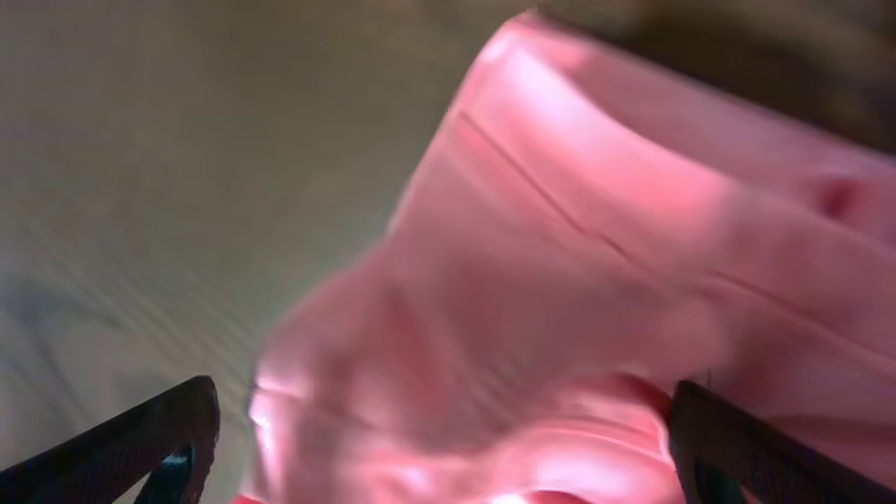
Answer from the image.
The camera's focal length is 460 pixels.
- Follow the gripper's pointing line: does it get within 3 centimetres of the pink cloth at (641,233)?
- no
